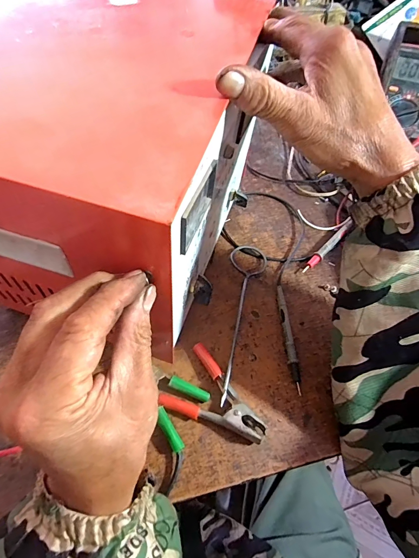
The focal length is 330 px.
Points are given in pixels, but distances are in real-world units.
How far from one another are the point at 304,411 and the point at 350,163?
9.17 inches

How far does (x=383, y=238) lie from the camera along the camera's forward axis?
0.725ft

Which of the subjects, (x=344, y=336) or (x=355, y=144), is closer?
(x=355, y=144)

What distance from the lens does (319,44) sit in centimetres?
21.6

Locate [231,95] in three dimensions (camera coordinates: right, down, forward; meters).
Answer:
(0.014, -0.112, 0.203)

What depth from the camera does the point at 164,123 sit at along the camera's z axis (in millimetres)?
191

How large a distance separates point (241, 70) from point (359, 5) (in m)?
0.517

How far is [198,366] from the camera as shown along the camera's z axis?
1.120ft

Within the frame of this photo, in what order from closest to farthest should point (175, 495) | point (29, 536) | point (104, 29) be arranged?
point (29, 536) → point (104, 29) → point (175, 495)

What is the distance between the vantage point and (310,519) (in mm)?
511

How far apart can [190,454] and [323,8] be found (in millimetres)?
619

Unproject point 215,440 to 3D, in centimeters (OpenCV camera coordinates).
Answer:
(0.6, 14.9, 30.7)

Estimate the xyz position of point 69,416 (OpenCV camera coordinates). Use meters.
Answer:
(-0.064, 0.063, 0.152)

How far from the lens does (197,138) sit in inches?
7.33

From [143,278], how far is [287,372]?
21.9cm

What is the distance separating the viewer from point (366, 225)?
23.9cm

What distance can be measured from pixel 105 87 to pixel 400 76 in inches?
19.48

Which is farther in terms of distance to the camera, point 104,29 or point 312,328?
point 312,328

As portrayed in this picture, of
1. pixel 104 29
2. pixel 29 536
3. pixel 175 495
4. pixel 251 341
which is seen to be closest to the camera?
pixel 29 536

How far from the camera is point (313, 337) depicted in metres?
0.368

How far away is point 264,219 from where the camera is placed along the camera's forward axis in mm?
456

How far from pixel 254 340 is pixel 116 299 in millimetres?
218

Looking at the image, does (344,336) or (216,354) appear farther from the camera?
(216,354)
